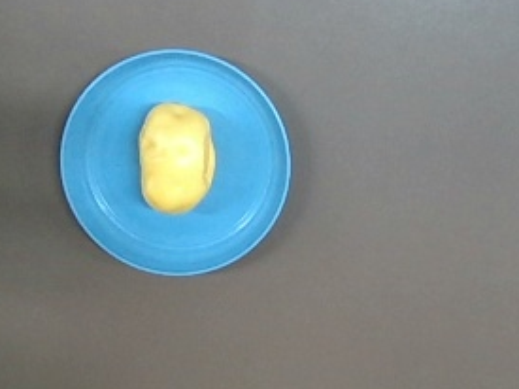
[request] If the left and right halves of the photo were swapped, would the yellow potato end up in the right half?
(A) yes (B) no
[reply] (A)
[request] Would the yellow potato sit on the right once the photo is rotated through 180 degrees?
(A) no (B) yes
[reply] (B)
